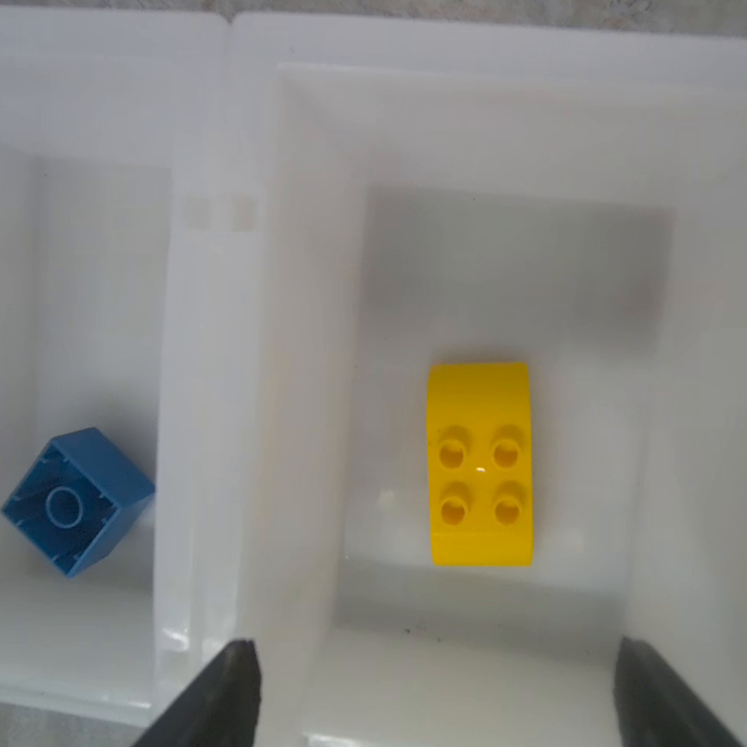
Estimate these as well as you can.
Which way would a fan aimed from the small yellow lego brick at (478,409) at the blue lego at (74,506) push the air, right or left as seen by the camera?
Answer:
Left.
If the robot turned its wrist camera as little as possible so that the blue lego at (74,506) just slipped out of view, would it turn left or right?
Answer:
Right.
